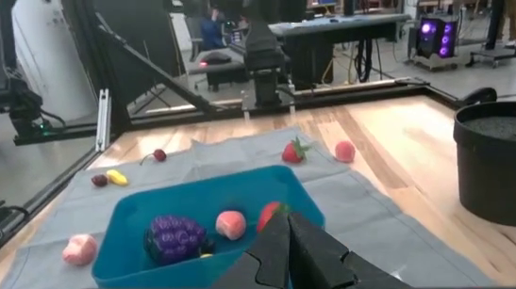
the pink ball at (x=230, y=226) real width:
3.1 cm
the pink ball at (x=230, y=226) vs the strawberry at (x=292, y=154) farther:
The strawberry
